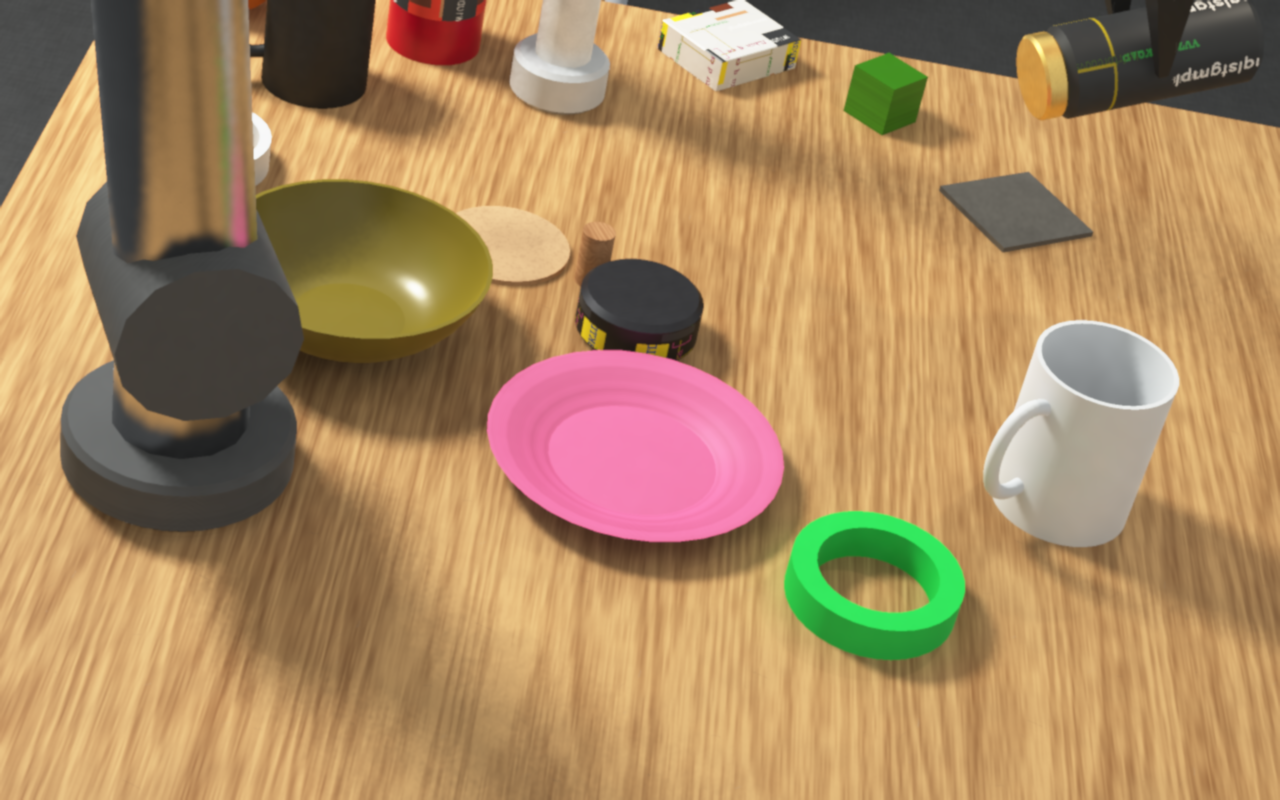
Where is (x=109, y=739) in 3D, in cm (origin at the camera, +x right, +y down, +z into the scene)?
(-28.0, 17.9, 122.3)

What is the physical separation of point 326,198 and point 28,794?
0.53 meters

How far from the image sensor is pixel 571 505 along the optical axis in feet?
4.65

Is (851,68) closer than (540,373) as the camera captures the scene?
No

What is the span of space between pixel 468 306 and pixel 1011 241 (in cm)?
46.4

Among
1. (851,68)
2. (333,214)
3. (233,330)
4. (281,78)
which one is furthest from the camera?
(851,68)

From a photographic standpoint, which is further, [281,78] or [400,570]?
[281,78]

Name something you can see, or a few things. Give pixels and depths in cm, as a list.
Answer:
- box (728,44): 188.4 cm

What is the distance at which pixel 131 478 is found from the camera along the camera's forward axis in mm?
1336

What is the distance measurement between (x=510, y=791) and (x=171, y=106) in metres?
0.40

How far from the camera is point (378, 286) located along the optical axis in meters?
1.58

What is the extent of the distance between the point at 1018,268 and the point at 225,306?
694 mm

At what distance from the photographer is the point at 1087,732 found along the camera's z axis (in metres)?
1.35

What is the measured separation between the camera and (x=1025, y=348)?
65.29 inches

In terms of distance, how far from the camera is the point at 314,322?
1535 mm

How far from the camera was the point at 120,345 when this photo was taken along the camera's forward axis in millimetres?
1267

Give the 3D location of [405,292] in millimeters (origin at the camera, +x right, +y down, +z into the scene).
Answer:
(-160, -73, 1576)

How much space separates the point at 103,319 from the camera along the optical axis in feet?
4.24
